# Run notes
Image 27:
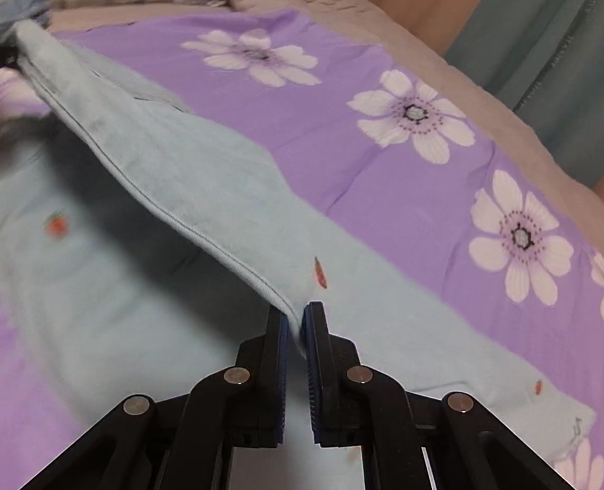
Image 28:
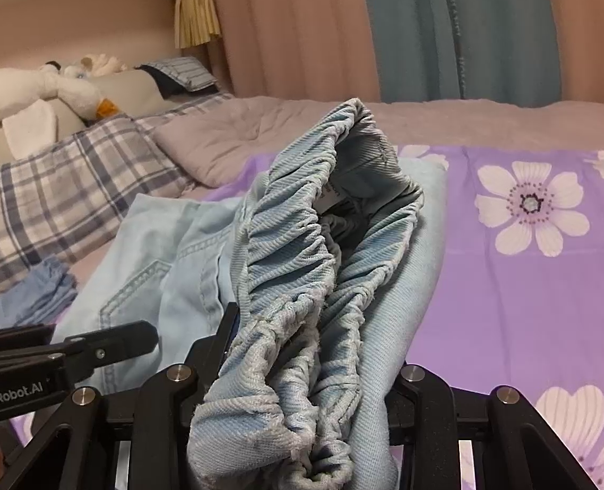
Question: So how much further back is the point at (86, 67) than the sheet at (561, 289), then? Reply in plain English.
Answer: Around 67.6 cm deeper.

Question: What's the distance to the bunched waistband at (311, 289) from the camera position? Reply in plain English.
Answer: Approximately 8.4 cm.

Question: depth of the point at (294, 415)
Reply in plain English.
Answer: The camera is 6.7 cm from the point at (294, 415).

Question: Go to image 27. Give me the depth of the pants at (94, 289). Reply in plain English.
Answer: 18.7 cm from the camera.

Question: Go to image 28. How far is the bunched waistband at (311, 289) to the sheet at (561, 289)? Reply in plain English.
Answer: Just about 42.0 cm.

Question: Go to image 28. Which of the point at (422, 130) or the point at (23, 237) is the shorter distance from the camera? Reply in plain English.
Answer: The closer one is the point at (23, 237).

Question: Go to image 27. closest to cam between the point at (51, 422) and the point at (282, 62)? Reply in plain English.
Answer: Closer: the point at (51, 422)

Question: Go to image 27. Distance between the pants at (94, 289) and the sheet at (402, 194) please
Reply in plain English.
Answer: Just about 37.3 cm.

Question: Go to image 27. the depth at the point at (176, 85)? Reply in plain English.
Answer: 38.3 cm, roughly.

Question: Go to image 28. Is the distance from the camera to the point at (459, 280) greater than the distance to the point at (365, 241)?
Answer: yes

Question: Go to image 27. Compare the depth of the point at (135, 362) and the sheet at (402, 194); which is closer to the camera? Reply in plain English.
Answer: The point at (135, 362), it seems.

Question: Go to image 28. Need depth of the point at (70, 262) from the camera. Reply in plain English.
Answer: Approximately 62.9 cm.

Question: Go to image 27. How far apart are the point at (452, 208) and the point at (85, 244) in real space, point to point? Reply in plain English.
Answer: I get 44.6 cm.

